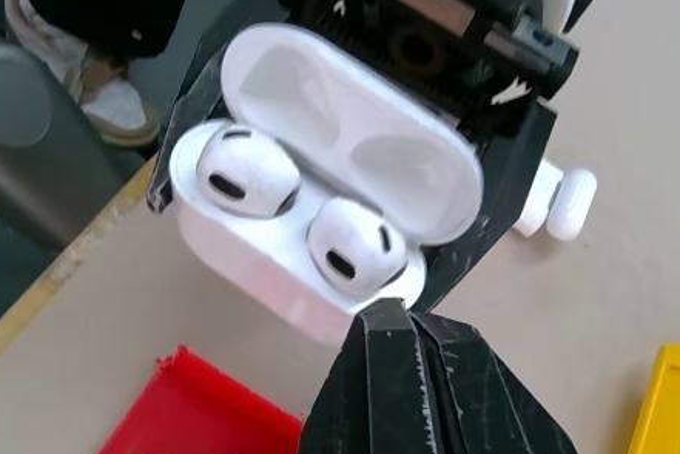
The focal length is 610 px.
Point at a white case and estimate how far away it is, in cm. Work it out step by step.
Pixel: (363, 141)
Edge pixels: (242, 288), (387, 82)
Span in pixels = sqrt((387 - 242)^2 + (288 - 82)^2) = 252 px
Physical span: about 4.6 cm
Depth = focal length * physical span / span in pixels = 610 * 4.6 / 252 = 11.1 cm
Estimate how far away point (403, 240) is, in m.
0.107
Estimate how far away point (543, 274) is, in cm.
35.9
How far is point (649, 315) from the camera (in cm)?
38.2
